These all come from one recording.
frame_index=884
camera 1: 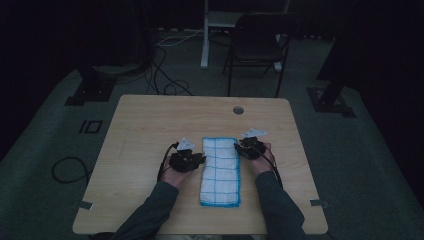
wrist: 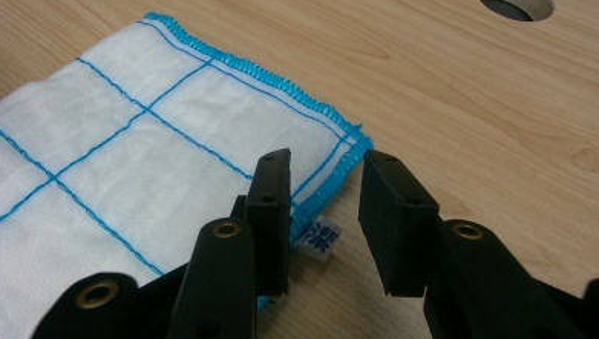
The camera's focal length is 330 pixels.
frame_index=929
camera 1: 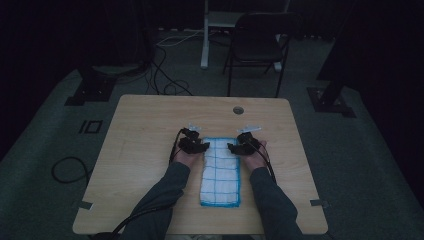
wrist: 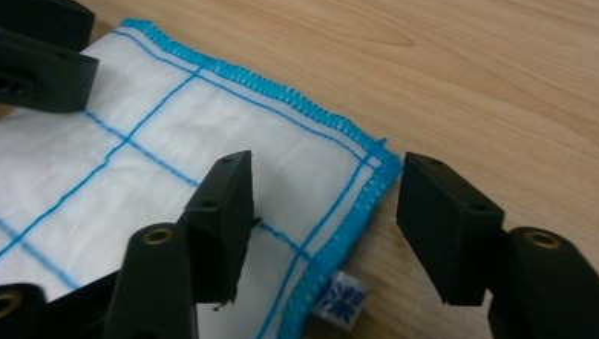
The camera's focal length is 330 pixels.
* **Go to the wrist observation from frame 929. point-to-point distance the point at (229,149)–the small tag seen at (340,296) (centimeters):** 5.8
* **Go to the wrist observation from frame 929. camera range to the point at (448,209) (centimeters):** 7.3
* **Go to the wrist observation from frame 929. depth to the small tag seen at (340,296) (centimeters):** 10.2
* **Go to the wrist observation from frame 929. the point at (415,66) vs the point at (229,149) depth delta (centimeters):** 3.2
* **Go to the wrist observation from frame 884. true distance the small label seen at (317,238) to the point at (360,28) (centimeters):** 12.9
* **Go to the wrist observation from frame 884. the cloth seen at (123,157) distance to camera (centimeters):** 14.1
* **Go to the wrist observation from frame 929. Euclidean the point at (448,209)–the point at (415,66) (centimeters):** 8.9
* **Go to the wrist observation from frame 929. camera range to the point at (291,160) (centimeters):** 10.1
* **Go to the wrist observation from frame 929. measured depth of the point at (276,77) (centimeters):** 14.2
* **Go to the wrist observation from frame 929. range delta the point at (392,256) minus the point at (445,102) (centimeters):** -2.5
